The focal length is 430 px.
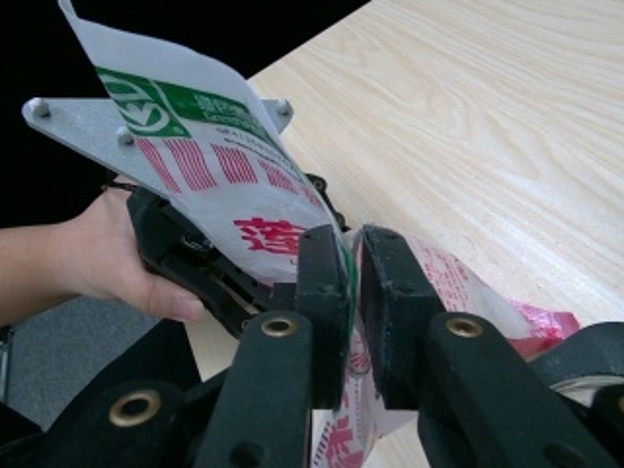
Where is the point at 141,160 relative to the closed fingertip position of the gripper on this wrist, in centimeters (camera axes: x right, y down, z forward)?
(-6.6, -3.1, 2.9)

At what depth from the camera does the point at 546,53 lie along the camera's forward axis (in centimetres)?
31.4

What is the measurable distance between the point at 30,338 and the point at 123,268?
1.397m

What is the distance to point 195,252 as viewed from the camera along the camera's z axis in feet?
0.640

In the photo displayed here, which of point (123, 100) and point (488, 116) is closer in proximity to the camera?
point (123, 100)

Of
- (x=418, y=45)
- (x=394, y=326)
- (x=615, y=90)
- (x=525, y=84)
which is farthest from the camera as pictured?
(x=418, y=45)

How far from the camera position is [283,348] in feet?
0.216

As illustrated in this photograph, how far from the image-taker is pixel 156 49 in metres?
0.084

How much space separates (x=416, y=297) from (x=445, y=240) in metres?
0.184

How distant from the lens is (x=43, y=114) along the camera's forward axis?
0.141 metres

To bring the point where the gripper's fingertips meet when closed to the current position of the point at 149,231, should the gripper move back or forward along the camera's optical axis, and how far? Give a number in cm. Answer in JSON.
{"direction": "forward", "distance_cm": 8.0}

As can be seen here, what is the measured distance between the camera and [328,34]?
0.451 metres

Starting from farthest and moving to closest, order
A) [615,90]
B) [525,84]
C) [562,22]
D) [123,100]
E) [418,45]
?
[418,45], [562,22], [525,84], [615,90], [123,100]

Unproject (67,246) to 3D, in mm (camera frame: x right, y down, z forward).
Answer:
(-140, 7, 241)

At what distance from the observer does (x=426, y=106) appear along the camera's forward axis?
0.328 metres

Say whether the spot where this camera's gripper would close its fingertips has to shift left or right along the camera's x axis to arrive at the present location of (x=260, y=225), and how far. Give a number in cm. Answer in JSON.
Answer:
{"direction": "left", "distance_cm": 2.6}

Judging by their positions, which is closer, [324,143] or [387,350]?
[387,350]

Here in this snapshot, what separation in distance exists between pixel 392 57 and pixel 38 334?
1.408m

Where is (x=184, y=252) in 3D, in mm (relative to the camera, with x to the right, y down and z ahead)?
(-59, 9, 196)

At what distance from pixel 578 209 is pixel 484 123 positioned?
9.3cm

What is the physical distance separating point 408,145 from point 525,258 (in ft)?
0.398

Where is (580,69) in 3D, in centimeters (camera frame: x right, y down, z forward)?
(18.7, -11.5, 29.3)

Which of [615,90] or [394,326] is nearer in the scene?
[394,326]

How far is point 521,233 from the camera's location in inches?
9.33

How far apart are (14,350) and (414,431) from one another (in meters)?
1.514

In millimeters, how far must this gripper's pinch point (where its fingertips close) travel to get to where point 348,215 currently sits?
181

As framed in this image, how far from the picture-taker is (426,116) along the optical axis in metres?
0.321
